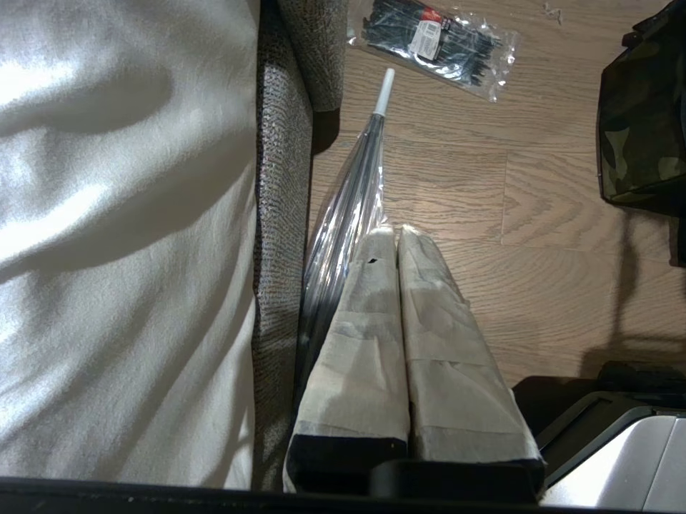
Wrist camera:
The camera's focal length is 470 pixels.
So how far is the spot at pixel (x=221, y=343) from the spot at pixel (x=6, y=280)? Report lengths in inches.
roughly 5.7 inches

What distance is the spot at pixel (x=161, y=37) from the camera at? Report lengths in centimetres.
roughly 16.4 centimetres

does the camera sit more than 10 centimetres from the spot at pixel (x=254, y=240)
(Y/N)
Y

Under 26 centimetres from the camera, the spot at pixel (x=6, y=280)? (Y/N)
Y

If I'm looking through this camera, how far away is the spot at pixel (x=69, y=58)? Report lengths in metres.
roughly 0.117 metres

